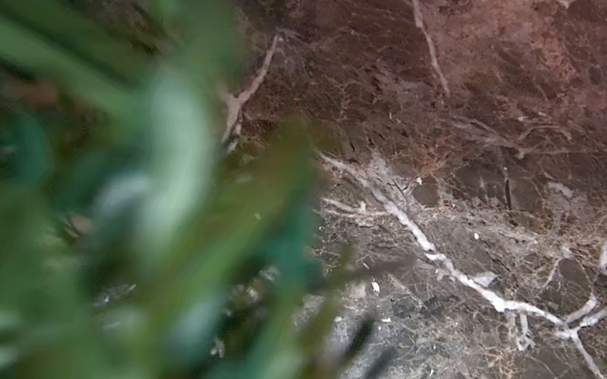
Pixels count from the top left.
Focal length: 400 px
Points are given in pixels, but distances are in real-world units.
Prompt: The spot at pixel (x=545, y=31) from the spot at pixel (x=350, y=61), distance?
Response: Around 120 millimetres.

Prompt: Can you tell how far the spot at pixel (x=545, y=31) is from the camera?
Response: Around 221 millimetres.

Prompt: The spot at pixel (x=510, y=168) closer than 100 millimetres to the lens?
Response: Nope.

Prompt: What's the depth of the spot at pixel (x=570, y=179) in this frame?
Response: Around 213 millimetres.

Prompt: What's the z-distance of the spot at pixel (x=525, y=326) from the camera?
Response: Around 214 millimetres.

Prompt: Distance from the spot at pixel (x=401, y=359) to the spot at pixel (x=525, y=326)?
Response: Around 77 millimetres.

